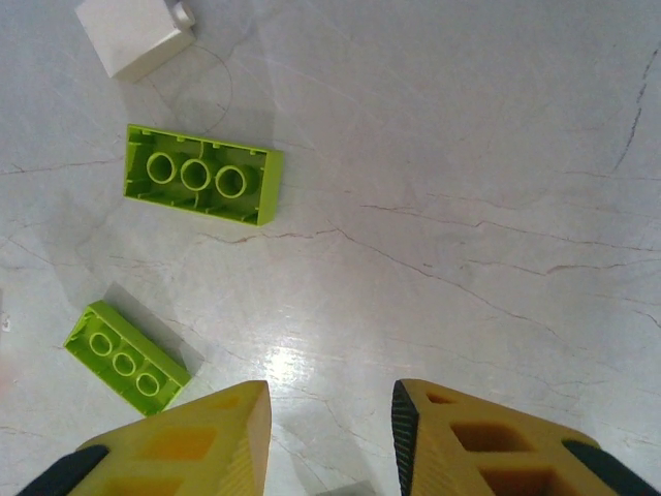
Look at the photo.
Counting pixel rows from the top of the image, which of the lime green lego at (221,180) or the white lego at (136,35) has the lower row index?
The white lego.

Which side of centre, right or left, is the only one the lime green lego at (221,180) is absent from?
Right.

